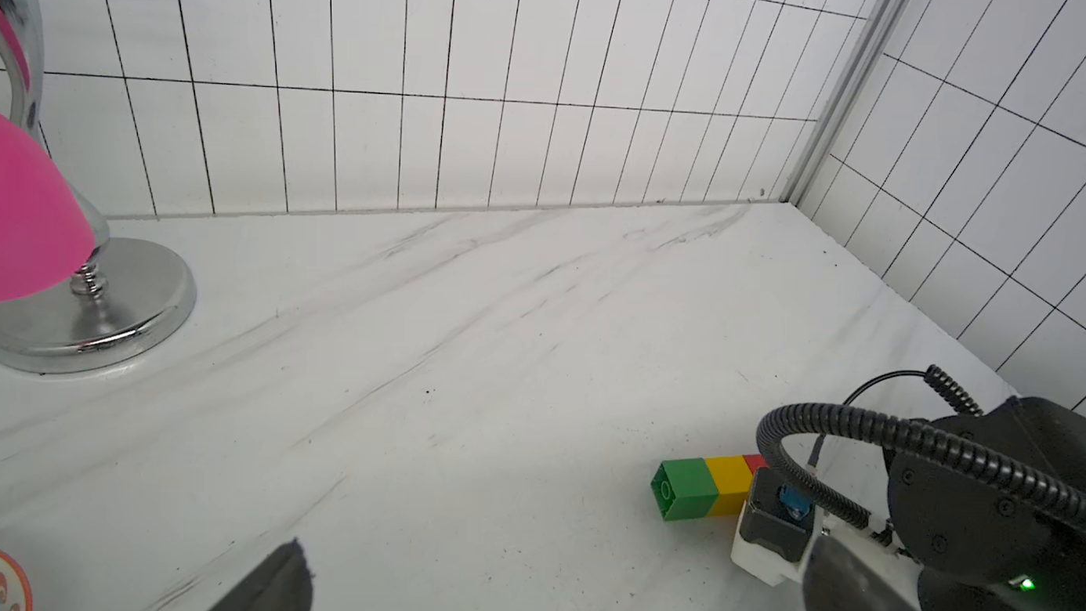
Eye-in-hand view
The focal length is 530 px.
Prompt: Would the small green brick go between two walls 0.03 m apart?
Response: No

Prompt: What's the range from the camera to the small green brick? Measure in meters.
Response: 0.410 m

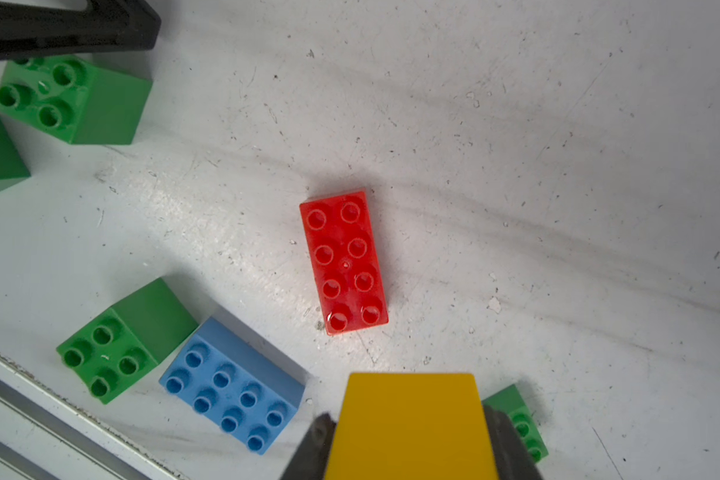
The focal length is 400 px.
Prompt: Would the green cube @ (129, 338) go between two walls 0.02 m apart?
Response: No

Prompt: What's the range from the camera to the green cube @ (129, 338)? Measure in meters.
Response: 0.172 m

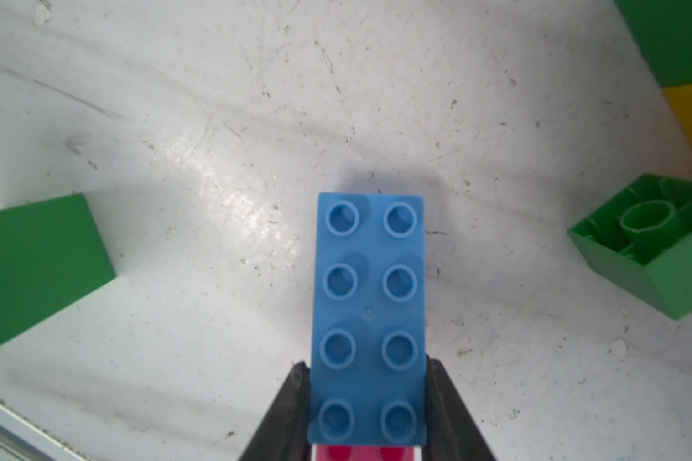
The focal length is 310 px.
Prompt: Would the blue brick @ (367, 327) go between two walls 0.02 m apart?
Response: No

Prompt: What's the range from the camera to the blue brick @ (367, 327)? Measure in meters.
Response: 0.085 m

